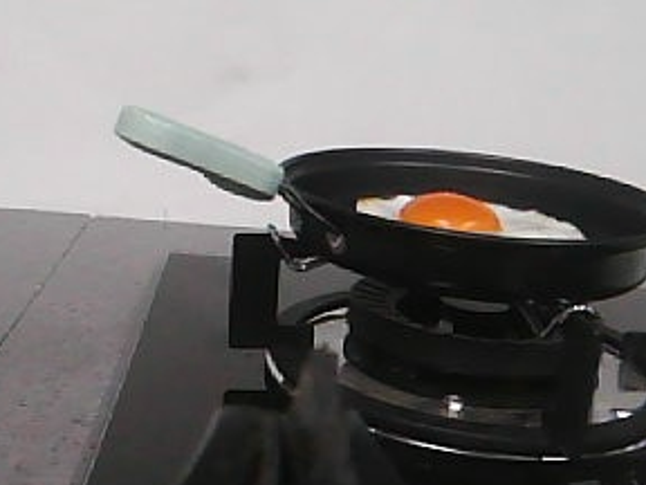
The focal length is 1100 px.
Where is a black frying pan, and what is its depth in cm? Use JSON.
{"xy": [622, 218], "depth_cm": 47.2}
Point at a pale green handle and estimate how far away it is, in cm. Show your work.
Pixel: (238, 171)
Edge pixels: (119, 119), (278, 187)
Size in the image = √((278 - 119)² + (187 - 119)²) = 173 px
Physical size ≈ 6.0 cm
Depth = focal length · physical size / size in the image = 1100 · 6.0 / 173 = 38.2 cm
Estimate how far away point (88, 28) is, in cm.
71.6
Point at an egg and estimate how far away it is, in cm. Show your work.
Pixel: (458, 212)
Edge pixels: (357, 200), (574, 225)
Size in the image = √((574 - 357)² + (225 - 200)²) = 218 px
Physical size ≈ 9.4 cm
Depth = focal length · physical size / size in the image = 1100 · 9.4 / 218 = 47.4 cm
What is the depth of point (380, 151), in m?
0.53
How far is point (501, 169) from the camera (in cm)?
52.9
